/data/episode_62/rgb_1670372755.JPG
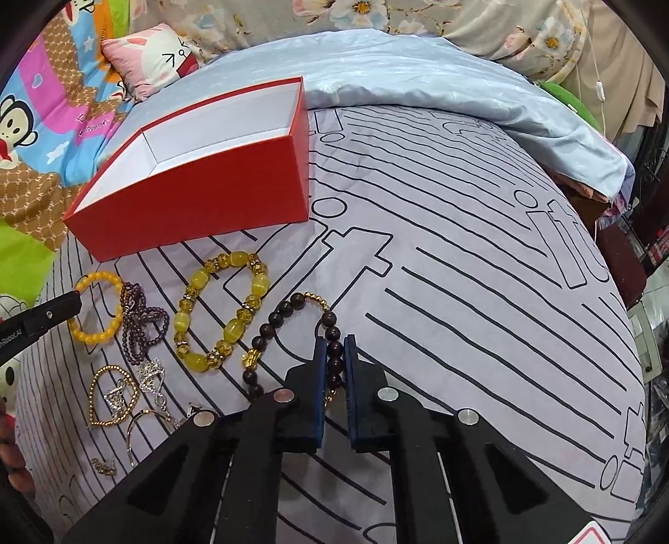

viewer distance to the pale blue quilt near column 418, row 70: 33.9 centimetres.
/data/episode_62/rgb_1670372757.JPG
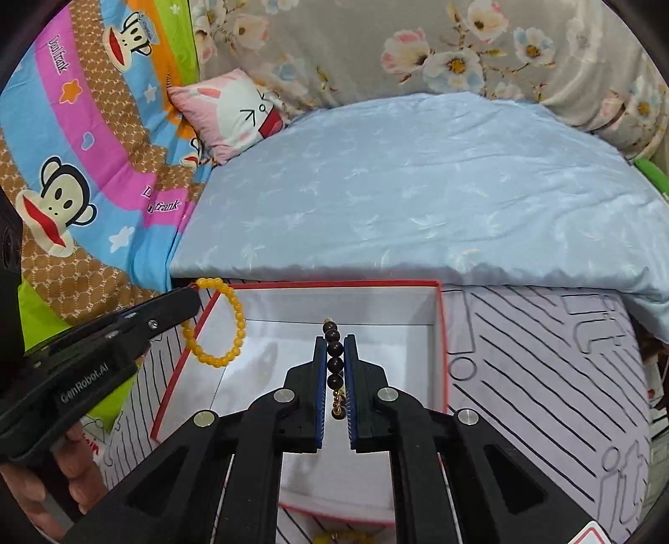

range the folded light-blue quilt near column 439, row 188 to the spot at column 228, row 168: 59.1 centimetres.
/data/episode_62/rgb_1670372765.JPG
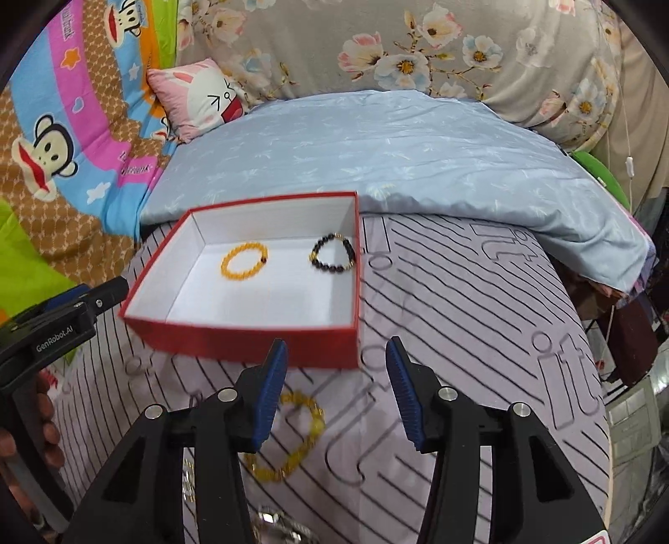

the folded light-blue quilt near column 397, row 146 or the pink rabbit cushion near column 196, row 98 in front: The folded light-blue quilt.
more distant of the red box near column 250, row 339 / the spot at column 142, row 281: The spot at column 142, row 281.
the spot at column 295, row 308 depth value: 26.2 centimetres.
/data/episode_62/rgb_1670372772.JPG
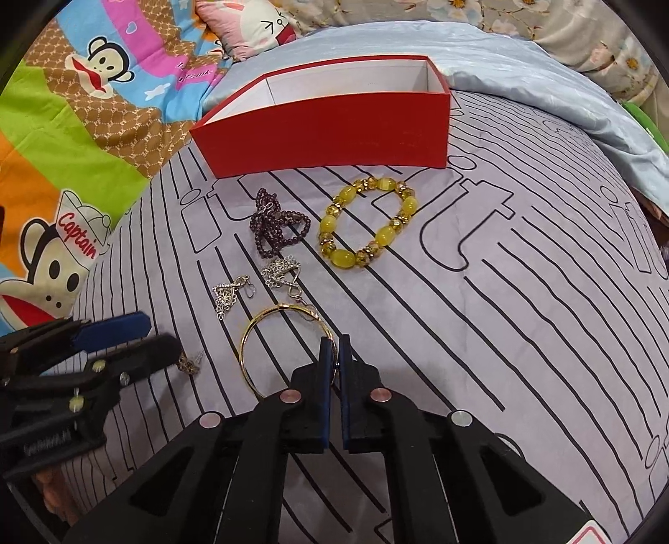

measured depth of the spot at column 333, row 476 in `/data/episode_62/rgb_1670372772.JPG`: 9.8 centimetres.
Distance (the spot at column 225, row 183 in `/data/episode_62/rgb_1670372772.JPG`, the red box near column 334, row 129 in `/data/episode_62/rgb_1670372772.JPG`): 12.8 centimetres.
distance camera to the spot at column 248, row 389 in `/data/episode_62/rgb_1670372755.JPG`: 12.2 centimetres.
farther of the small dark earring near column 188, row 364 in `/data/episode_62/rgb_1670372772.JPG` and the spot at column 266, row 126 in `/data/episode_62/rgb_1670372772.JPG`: The spot at column 266, row 126 in `/data/episode_62/rgb_1670372772.JPG`.
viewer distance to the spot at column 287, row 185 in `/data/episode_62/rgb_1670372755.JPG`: 15.3 centimetres.
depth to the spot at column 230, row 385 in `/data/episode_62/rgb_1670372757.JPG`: 25.2 centimetres.
